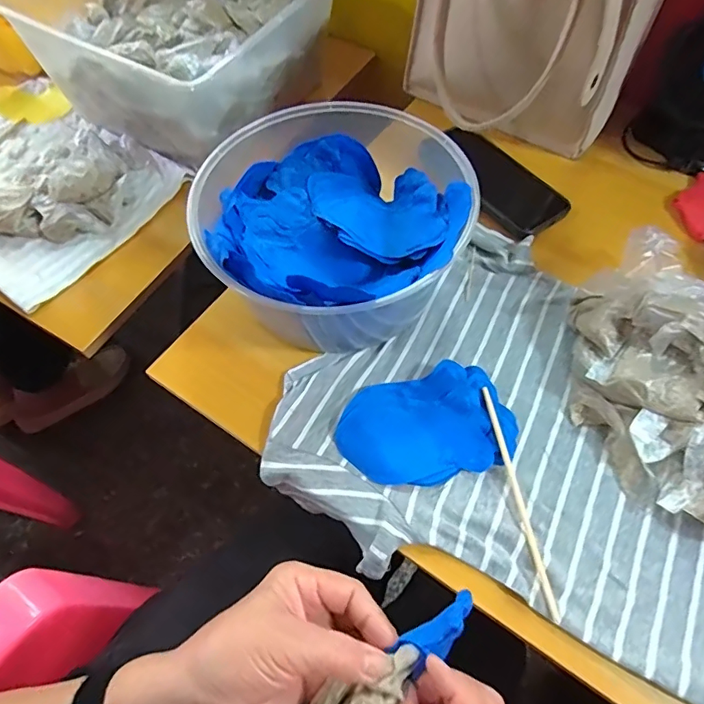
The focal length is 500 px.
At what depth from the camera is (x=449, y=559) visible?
0.36 metres

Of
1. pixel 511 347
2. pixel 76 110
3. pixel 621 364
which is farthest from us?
pixel 76 110

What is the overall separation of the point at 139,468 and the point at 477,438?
76.5 centimetres

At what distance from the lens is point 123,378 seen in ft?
3.35

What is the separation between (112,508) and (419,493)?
73.9 centimetres

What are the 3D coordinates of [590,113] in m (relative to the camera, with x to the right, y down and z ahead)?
(0.249, -0.250, 0.525)

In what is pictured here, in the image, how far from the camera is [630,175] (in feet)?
1.81

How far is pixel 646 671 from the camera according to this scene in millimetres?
317

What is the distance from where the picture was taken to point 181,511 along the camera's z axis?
919mm

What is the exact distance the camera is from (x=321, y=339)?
0.43 metres

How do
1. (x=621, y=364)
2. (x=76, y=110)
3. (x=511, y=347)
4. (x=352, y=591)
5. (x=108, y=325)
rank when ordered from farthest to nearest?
(x=76, y=110) > (x=108, y=325) > (x=511, y=347) > (x=621, y=364) > (x=352, y=591)

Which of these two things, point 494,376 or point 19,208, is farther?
point 19,208

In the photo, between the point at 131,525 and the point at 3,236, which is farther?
the point at 131,525

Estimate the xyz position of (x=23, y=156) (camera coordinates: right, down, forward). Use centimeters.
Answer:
(-42.6, -25.3, 65.0)

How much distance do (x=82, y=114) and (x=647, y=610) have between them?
0.82 metres

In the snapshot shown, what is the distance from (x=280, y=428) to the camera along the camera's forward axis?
0.40 metres

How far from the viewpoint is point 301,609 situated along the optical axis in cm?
29.5

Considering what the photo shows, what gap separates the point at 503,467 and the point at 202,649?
0.24 meters

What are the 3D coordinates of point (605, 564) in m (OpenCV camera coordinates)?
(0.178, 0.149, 0.353)

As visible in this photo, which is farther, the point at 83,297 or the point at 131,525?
the point at 131,525

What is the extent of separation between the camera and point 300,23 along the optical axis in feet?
1.90

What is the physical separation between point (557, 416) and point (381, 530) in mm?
171

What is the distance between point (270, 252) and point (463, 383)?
7.79 inches
